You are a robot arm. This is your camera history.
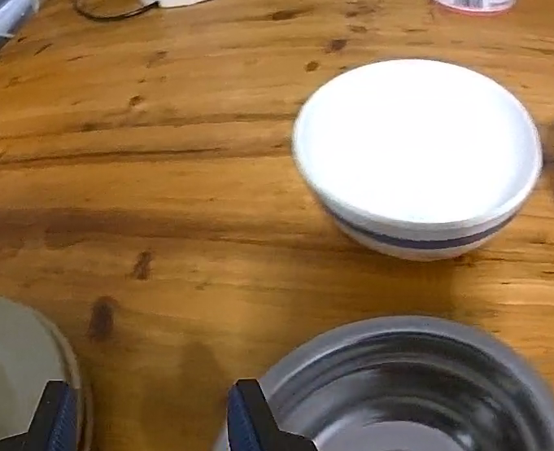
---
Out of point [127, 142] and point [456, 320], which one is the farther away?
point [127, 142]
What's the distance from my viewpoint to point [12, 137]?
It's roughly 392 millimetres from the lens.
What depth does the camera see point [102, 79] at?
419 millimetres from the camera.
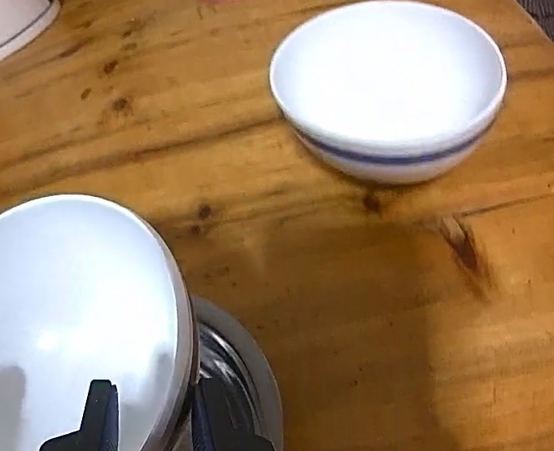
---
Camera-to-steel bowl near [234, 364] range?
Maybe 173 millimetres.
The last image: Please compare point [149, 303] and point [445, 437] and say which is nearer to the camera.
Point [149, 303], I think.
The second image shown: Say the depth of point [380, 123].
About 258 millimetres from the camera.
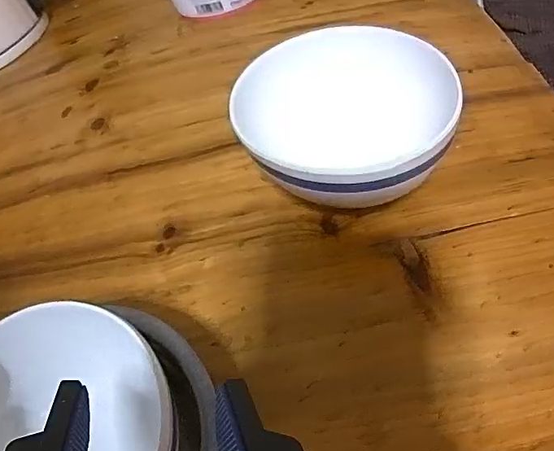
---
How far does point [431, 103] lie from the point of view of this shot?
Somewhere near 243 millimetres.
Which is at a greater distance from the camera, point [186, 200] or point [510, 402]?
The more distant is point [186, 200].
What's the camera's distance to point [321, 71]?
It's roughly 268 millimetres from the lens.
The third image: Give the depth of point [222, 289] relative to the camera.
Estimated at 249 millimetres.
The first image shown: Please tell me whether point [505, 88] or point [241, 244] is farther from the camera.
The farther one is point [505, 88].
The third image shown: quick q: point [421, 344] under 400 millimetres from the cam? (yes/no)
Yes.
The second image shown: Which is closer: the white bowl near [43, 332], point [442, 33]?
The nearer one is the white bowl near [43, 332].
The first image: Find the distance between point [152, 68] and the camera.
Around 412 millimetres.
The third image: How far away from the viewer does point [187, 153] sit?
Roughly 320 millimetres.
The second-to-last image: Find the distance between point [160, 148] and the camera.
Depth: 314 millimetres.
